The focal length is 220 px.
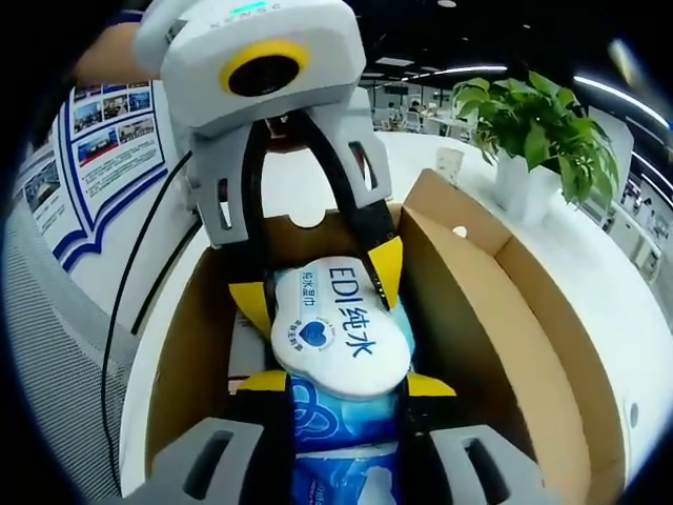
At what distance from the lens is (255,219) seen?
0.110 meters

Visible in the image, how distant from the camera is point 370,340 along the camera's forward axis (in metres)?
0.107

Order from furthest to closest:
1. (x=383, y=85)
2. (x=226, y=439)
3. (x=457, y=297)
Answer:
(x=383, y=85), (x=457, y=297), (x=226, y=439)

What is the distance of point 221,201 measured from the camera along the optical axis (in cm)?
9.9

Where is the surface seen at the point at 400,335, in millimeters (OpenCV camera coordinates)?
(27, 34, 111)

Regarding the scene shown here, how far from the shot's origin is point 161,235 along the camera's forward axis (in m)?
1.310

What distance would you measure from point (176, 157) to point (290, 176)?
184.1cm

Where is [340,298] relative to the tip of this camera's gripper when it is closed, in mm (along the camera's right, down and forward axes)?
(-16, -39, 3)

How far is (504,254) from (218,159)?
11.11 inches

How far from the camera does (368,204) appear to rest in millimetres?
109

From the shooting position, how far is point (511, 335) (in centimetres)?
9.6

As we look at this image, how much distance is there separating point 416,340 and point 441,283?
42mm

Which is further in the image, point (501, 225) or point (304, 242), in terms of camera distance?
point (501, 225)

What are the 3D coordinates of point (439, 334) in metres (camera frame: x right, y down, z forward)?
(0.054, 0.037, 0.120)

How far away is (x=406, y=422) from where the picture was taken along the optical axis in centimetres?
6.8

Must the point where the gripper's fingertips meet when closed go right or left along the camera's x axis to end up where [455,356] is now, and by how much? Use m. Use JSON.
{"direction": "right", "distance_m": 0.046}

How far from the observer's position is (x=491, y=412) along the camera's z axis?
68 millimetres

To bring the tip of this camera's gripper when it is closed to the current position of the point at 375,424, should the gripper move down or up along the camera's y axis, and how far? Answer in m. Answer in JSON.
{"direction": "down", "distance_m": 0.018}

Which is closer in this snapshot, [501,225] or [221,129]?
[221,129]

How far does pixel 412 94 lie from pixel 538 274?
252.41 inches

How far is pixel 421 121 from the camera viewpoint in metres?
4.449

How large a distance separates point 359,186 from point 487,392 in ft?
0.381

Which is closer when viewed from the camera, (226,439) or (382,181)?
(226,439)

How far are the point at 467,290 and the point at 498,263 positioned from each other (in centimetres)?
16.4

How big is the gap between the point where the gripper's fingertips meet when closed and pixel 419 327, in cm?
4.2

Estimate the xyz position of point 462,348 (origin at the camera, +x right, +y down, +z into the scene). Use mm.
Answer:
(58, 40, 98)

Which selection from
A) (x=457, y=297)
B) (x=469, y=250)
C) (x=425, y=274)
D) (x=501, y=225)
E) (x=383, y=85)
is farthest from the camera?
(x=383, y=85)
